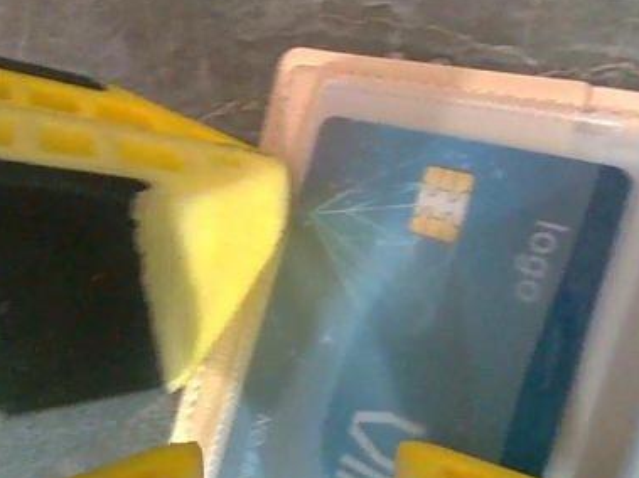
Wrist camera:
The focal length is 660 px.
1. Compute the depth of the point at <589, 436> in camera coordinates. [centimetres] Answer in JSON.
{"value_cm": 8.9}
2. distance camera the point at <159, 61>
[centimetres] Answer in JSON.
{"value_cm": 15.2}
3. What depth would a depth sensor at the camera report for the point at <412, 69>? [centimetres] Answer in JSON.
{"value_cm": 11.3}
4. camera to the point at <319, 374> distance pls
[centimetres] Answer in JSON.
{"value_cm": 11.4}
